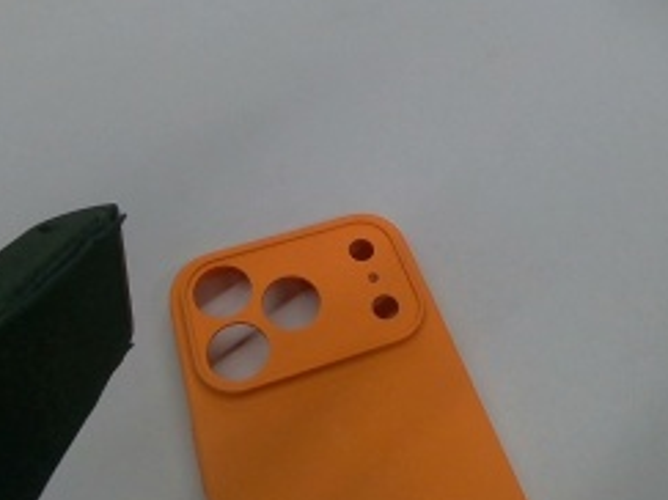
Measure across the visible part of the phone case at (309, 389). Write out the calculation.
Physical size: about 7.5 cm
Edge pixels: (191, 410), (464, 362)
Size in pixels = sqrt((464 - 191)^2 + (410 - 362)^2) = 277 px
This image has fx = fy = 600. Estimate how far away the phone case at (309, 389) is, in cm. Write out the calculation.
Depth = focal length * physical size / size in pixels = 600 * 7.5 / 277 = 16.2 cm
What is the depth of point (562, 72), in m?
0.255
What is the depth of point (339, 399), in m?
0.160
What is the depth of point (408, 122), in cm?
23.5
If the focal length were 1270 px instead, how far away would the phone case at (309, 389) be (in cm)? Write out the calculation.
Depth = focal length * physical size / size in pixels = 1270 * 7.5 / 277 = 34.4 cm
